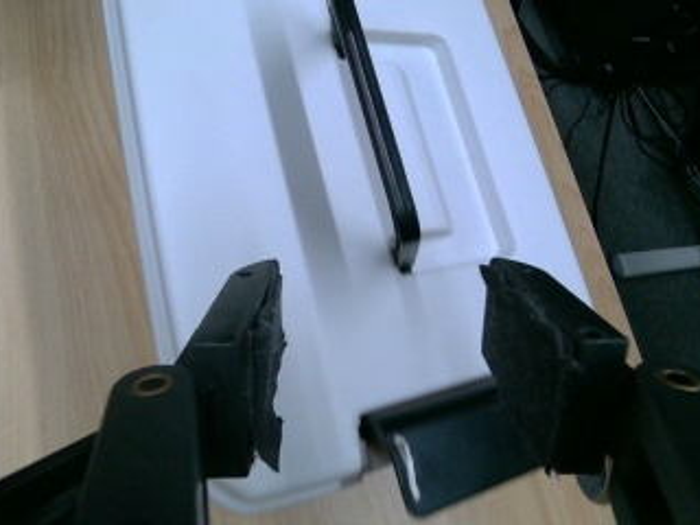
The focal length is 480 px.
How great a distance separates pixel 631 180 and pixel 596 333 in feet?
5.422

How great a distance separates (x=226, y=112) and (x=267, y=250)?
0.061 meters

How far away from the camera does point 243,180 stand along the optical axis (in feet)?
0.610

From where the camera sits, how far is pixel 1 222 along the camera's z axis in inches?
10.56

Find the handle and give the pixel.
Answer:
(377, 141)

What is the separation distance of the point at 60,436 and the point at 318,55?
9.29 inches

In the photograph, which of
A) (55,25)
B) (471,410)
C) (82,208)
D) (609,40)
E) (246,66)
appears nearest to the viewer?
(471,410)

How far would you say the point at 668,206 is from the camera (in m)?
1.506

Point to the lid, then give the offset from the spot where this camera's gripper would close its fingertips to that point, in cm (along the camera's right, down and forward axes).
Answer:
(241, 165), offset (-5.0, -4.5, 7.5)

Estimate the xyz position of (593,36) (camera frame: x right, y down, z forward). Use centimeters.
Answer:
(68.2, -63.3, 133.0)

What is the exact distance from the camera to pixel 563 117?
144.0 cm

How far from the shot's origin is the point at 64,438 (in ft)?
0.815

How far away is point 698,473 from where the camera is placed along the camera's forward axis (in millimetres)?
53

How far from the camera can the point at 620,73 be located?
1461 millimetres

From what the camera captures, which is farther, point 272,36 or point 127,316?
point 127,316

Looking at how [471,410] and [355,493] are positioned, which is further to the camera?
[355,493]

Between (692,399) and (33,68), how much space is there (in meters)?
0.371

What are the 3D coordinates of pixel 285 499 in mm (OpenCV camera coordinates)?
(-22, 79, 158)

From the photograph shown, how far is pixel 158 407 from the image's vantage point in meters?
0.062
